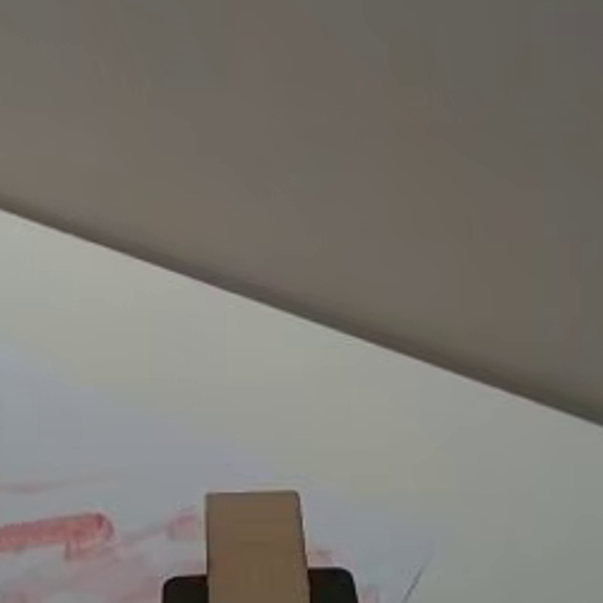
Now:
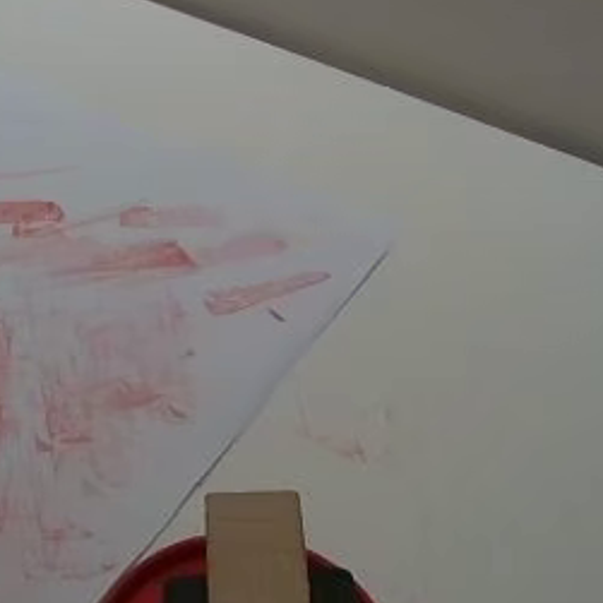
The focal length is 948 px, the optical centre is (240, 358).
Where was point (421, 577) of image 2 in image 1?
out of view
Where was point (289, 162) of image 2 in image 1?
[330, 455]
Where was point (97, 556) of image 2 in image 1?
out of view
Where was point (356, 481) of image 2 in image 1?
out of view
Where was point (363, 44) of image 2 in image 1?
[394, 316]
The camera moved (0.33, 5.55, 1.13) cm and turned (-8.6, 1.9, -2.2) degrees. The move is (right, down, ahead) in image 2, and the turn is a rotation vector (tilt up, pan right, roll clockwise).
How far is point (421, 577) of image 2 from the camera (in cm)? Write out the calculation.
Match in image 1: out of view, so can't triangulate
Estimated depth ≈ 22.8 cm
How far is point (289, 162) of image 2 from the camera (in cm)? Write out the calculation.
Match in image 1: (330, 455)
Lens distortion: small
Corrected for the turn = (330, 455) rotated by (8.6, -1.9, 2.2) degrees = (297, 315)
Shift in y = 315 − 162 = 153 px
Pixels from centre = 315 − 358 = -43 px
Depth = (focal length × move down − pixels from centre × move ahead) / shift = (948 × 5.55 − (-43) × 1.13) / 153 = (5261.4 − (-48.59)) / 153 = 5309.99 / 153 = 34.7 cm
